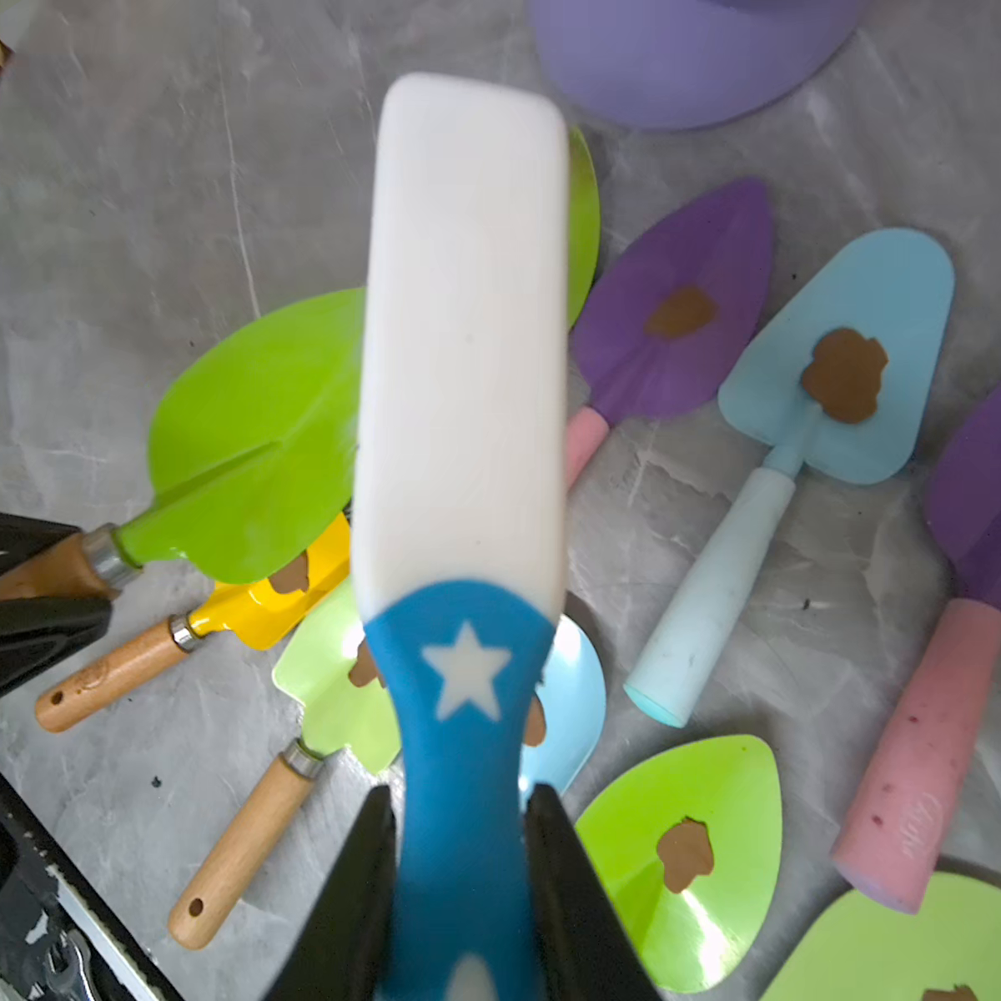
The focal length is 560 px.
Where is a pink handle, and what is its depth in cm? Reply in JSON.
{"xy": [898, 818], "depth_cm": 18.3}
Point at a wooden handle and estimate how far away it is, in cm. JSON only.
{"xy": [242, 849], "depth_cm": 25.3}
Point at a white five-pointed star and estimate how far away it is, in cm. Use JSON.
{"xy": [465, 661], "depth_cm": 8.0}
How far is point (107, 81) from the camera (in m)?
0.394
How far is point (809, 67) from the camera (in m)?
0.239
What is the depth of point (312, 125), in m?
0.336
